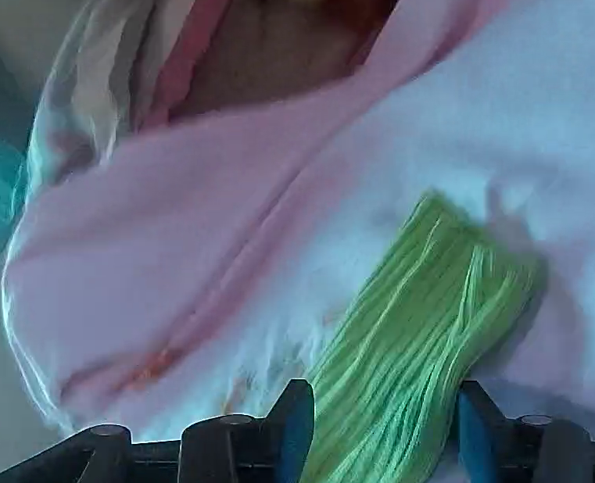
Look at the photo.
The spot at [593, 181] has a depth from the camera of 13 cm.
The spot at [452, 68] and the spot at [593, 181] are 13 cm apart.
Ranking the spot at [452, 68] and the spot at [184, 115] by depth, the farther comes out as the spot at [184, 115].
